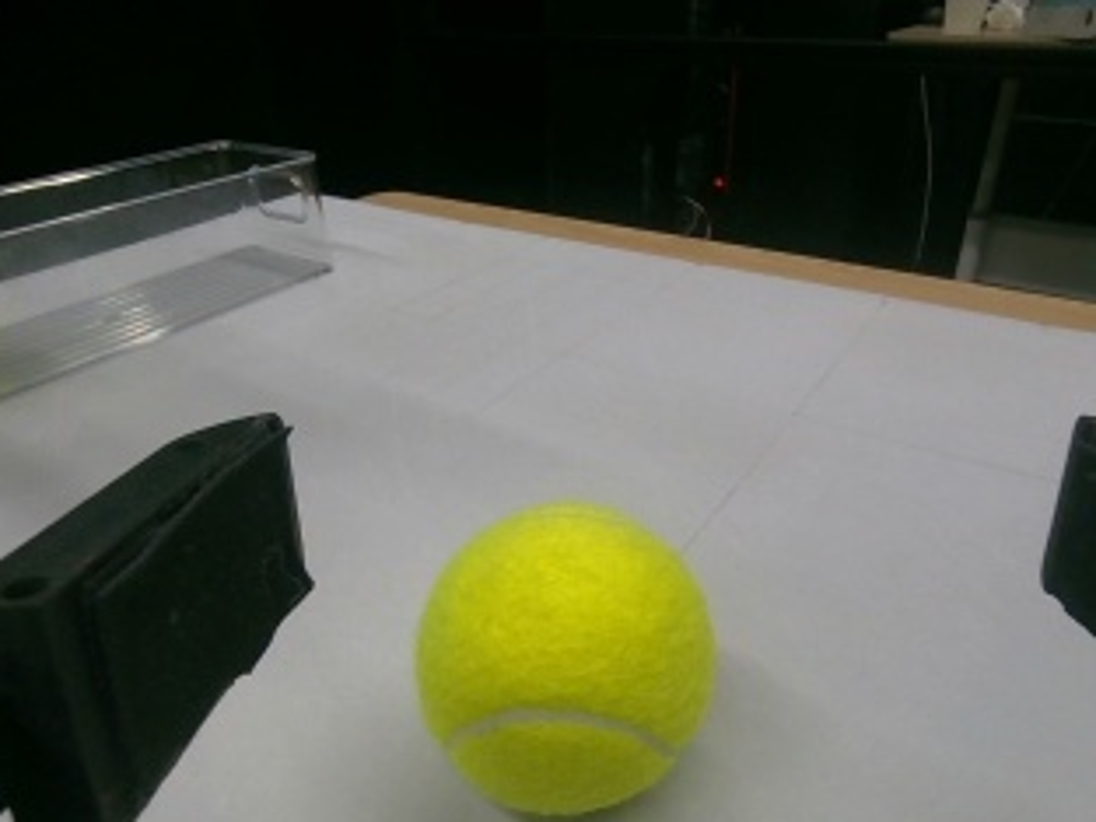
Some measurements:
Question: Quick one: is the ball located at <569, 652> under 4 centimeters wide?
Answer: no

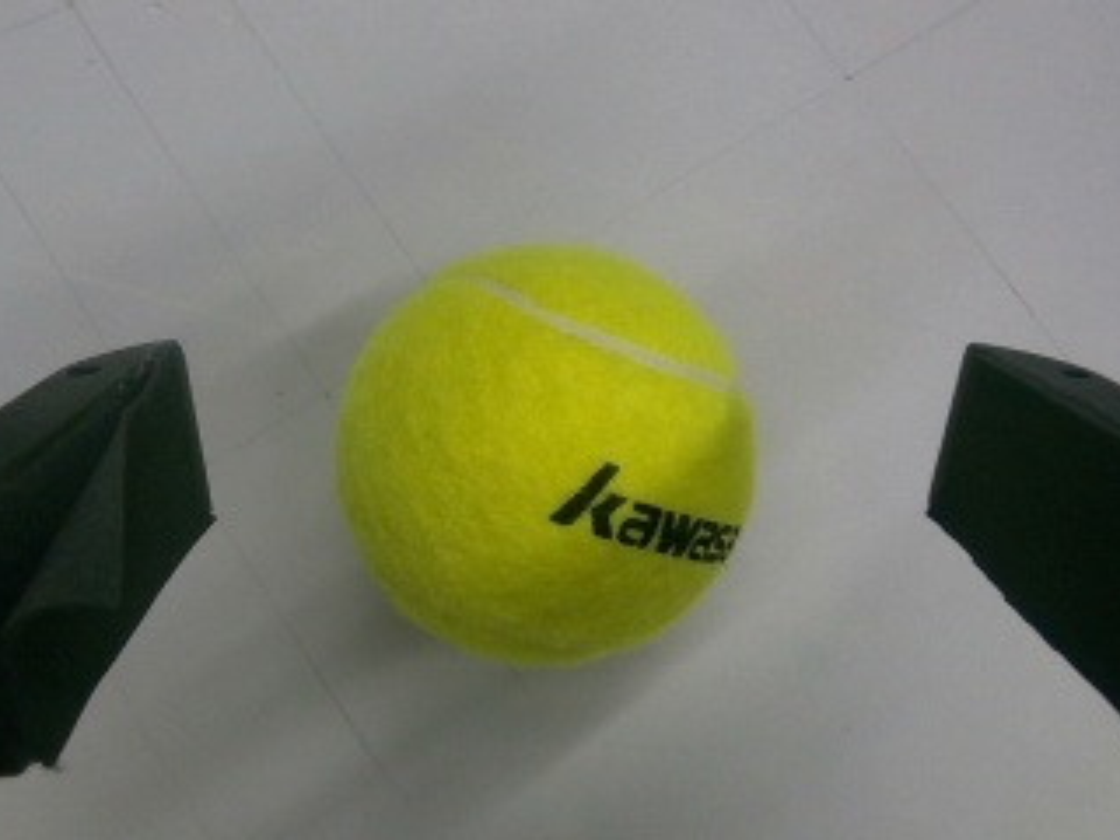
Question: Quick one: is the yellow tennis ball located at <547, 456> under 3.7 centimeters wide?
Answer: no

